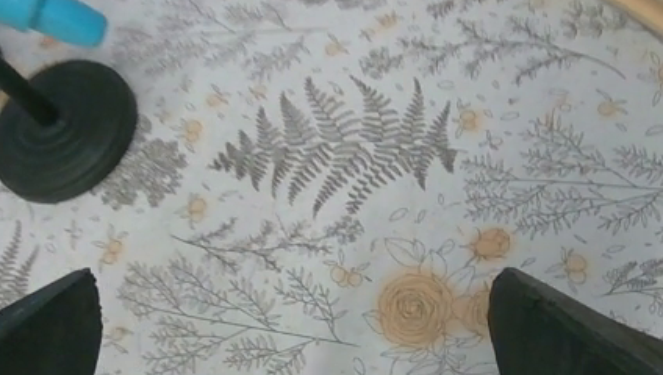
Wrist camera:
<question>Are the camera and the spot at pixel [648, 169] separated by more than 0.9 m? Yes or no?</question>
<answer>No.</answer>
